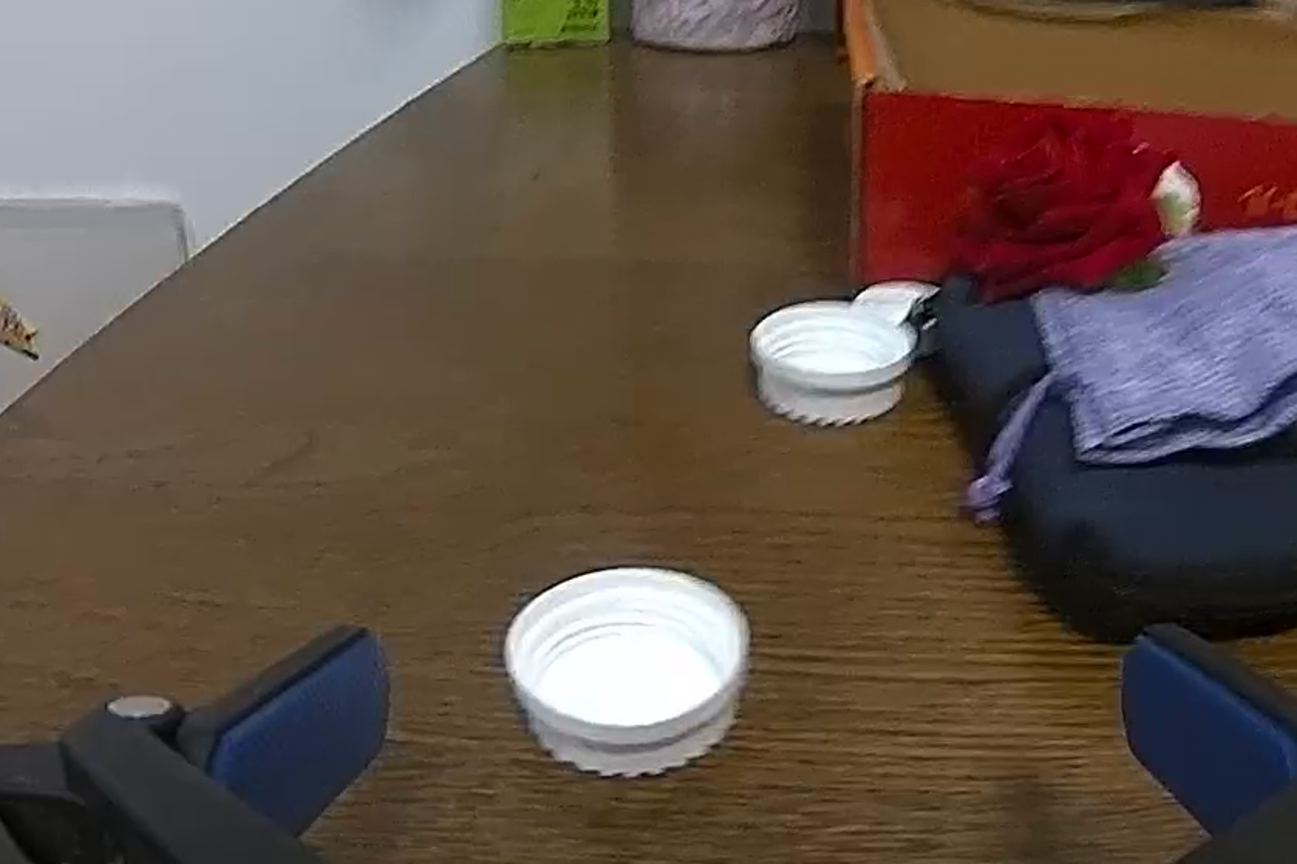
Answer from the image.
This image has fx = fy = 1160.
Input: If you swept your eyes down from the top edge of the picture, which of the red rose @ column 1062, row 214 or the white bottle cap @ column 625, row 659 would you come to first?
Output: the red rose
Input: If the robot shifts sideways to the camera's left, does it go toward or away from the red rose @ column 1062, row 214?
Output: away from
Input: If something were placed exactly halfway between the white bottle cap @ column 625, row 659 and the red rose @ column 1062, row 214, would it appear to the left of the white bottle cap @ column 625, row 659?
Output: no
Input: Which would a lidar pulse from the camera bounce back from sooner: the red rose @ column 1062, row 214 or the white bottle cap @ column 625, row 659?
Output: the white bottle cap
